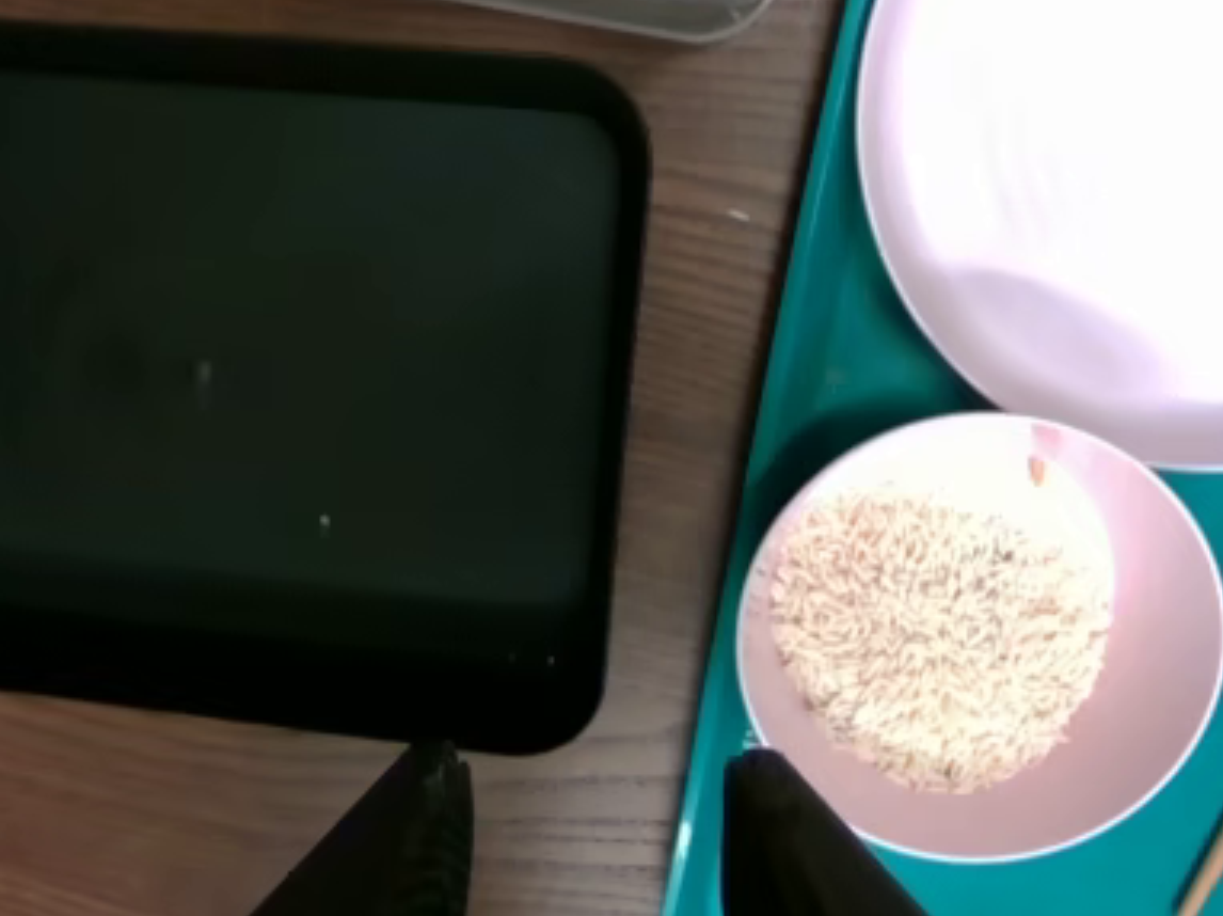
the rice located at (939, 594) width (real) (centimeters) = 9.2
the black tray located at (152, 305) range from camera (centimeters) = 31.3
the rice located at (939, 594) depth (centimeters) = 29.2
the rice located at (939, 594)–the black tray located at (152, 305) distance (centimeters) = 24.6
